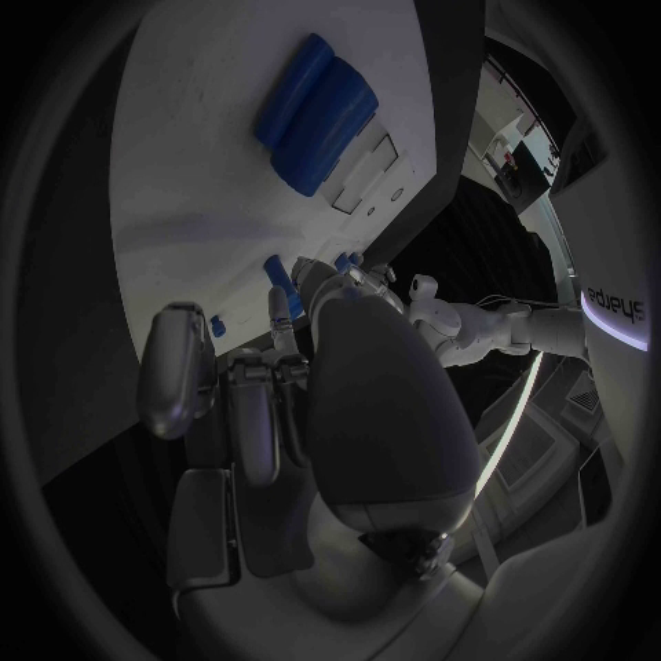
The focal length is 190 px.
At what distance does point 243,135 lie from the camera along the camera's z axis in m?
0.070

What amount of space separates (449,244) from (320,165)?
1.395 meters

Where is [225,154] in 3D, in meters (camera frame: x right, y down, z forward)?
(-0.053, -0.074, 0.072)

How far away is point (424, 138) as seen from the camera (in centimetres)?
16.0

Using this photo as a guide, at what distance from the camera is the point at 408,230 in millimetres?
484

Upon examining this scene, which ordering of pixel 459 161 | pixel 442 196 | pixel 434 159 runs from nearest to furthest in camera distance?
pixel 434 159 < pixel 459 161 < pixel 442 196

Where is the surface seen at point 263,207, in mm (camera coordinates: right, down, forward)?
(-46, -73, 122)

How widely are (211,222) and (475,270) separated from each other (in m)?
1.527

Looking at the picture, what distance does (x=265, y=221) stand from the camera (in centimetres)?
13.3

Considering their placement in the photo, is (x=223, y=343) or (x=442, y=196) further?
(x=442, y=196)

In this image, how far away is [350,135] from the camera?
0.077 meters

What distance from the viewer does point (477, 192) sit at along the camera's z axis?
0.981 m

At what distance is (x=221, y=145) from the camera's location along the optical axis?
6.6 cm

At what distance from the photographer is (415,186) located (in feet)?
0.836

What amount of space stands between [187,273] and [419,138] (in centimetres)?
25.4

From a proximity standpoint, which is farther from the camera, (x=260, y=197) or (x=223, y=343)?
(x=223, y=343)

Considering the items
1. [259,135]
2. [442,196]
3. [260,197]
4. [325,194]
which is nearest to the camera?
[259,135]

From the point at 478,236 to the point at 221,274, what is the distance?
157.8 centimetres

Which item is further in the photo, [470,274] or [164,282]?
[470,274]

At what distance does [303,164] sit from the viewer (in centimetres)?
8.0

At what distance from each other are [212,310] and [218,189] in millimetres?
93

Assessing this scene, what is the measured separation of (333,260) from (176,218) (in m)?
0.246

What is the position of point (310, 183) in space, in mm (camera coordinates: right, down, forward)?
(-8, -64, 90)
